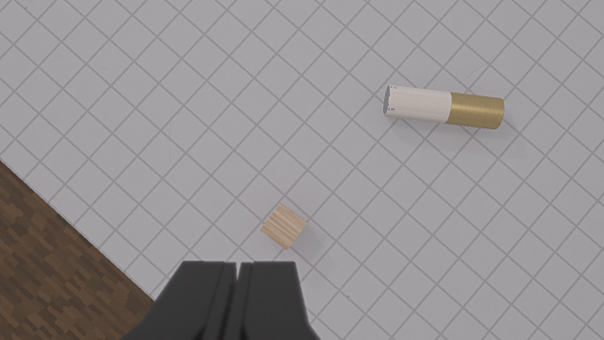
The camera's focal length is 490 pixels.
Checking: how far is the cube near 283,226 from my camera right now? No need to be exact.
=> 11 inches
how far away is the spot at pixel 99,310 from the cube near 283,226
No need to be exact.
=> 35 inches
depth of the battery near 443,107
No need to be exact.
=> 11 inches
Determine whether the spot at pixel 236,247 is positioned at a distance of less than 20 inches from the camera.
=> yep
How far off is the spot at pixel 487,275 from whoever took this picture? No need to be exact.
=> 11 inches
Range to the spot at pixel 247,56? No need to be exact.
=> 12 inches
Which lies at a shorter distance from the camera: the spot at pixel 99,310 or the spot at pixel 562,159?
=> the spot at pixel 562,159
